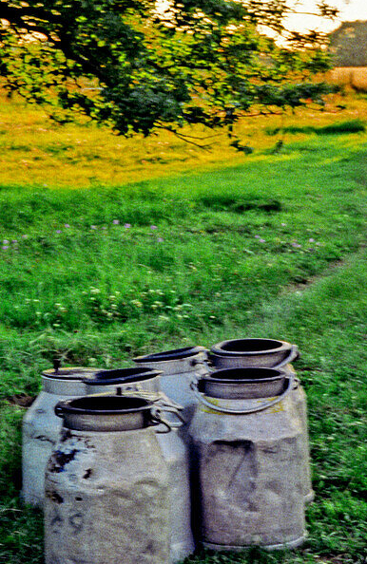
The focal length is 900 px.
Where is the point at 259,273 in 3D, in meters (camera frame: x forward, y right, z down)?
(7.84, 0.66, -0.07)

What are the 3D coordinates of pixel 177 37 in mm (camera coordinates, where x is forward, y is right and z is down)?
(9459, -67, -2617)

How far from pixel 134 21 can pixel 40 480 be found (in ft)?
22.1

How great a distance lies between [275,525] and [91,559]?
685 mm

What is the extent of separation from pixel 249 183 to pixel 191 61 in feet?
16.3

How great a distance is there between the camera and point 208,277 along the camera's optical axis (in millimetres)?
7502

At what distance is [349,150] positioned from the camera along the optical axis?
20.2 meters

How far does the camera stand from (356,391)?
190 inches

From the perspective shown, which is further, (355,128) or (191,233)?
(355,128)

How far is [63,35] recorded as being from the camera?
9.11 meters

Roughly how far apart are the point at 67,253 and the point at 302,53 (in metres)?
4.09

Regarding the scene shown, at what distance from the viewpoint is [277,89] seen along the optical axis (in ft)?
32.3

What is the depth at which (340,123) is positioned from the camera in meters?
23.4

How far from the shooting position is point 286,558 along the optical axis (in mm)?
3112

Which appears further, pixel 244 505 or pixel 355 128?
pixel 355 128

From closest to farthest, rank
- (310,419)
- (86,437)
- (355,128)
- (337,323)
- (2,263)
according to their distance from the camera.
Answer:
1. (86,437)
2. (310,419)
3. (337,323)
4. (2,263)
5. (355,128)

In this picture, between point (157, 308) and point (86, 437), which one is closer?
point (86, 437)

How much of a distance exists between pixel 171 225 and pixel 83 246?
1716 millimetres

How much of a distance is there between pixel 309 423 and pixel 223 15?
591 centimetres

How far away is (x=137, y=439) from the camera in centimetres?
285

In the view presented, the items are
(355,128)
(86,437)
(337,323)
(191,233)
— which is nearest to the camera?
(86,437)

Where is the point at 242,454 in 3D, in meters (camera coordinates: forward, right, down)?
(3.09, 0.20, 0.59)

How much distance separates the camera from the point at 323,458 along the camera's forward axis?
4.03 m
